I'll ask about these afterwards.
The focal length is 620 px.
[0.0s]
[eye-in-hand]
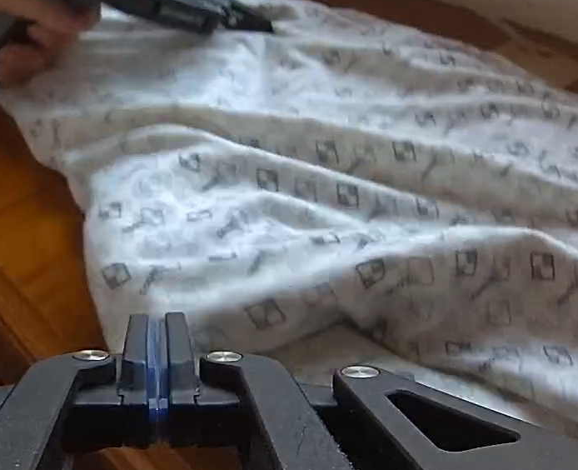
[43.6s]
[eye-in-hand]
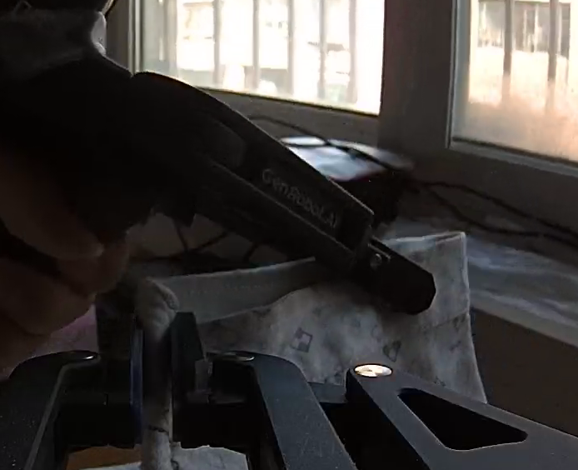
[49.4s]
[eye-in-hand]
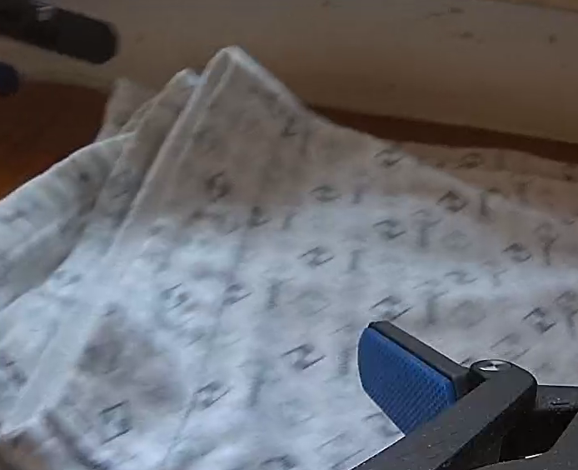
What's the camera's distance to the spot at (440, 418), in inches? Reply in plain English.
Roughly 3.2 inches.

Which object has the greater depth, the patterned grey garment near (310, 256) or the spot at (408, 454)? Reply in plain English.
The patterned grey garment near (310, 256), I'd say.

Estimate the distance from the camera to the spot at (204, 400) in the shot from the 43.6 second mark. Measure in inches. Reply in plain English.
It's roughly 3.7 inches from the lens.

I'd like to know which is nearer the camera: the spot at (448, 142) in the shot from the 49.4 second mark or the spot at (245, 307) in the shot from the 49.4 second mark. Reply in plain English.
The spot at (245, 307) in the shot from the 49.4 second mark.

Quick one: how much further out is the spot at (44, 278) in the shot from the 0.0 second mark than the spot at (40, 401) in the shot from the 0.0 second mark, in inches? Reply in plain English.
That's about 6.4 inches.

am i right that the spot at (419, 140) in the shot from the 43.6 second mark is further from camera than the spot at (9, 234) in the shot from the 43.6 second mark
Yes.

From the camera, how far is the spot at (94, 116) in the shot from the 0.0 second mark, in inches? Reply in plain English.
That's 11.8 inches.

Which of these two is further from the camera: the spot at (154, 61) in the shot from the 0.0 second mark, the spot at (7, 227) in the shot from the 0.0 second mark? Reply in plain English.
The spot at (154, 61) in the shot from the 0.0 second mark lies farther out.

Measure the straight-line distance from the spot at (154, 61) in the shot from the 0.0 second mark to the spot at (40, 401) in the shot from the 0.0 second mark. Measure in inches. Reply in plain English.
The distance is about 12.3 inches.

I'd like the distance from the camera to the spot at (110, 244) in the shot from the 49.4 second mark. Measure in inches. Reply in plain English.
It's roughly 8.6 inches from the lens.

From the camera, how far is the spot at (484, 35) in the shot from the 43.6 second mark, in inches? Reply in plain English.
It's 19.9 inches away.

